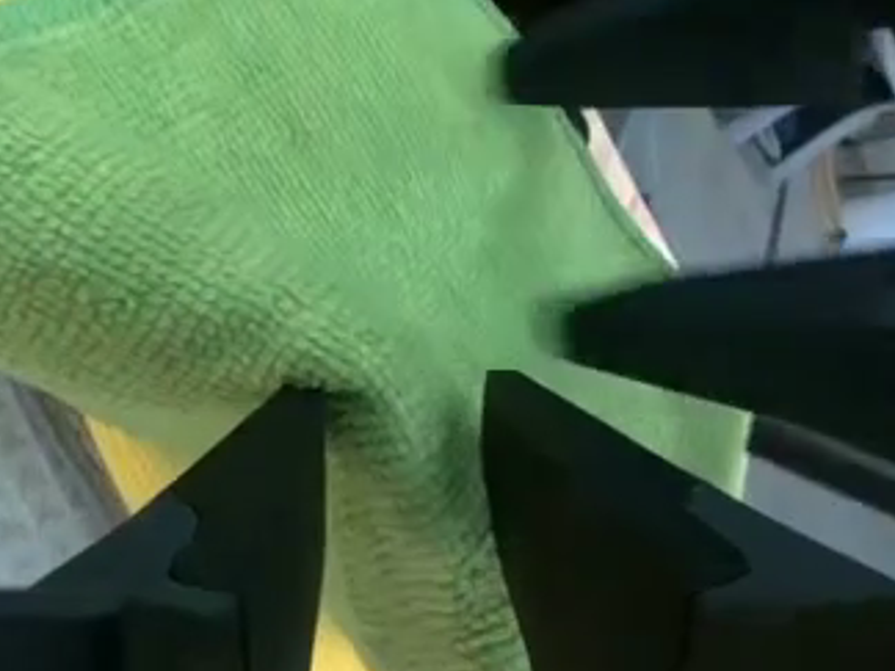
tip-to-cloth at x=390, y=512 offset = left 0.1 centimeters, down 1.1 centimeters and back 0.4 centimeters
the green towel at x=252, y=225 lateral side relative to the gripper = left
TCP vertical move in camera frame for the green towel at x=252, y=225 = up
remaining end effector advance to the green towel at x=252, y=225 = 1.3 centimeters
